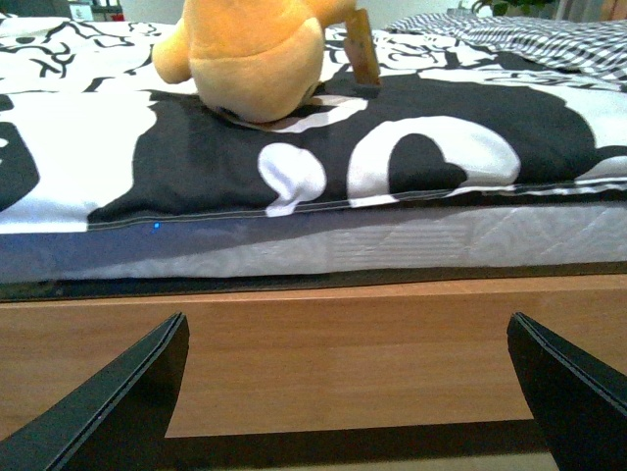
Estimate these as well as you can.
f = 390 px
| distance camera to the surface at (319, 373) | 306 mm |
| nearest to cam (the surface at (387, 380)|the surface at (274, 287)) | the surface at (274, 287) |
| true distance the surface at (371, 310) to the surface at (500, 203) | 112 mm |
